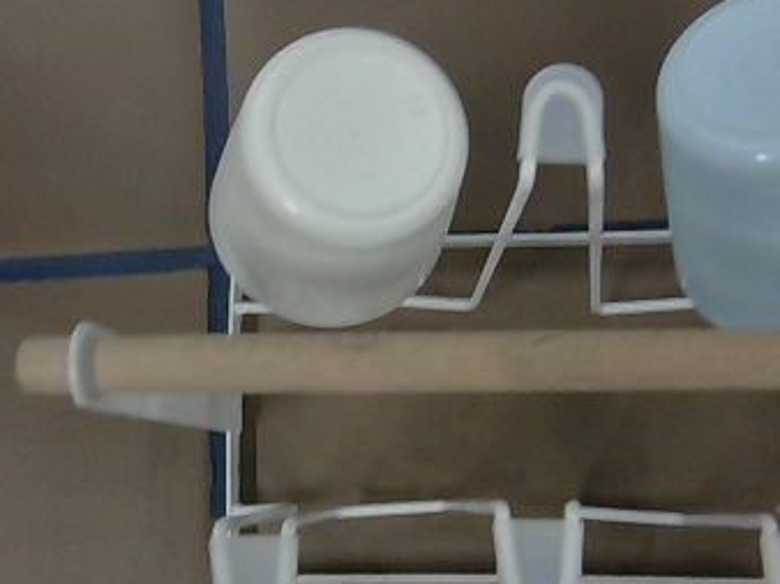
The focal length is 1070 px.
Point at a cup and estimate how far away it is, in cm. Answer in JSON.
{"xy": [340, 171], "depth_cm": 26.6}
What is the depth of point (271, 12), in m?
0.43
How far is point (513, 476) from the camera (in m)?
0.40
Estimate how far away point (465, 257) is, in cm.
41.3
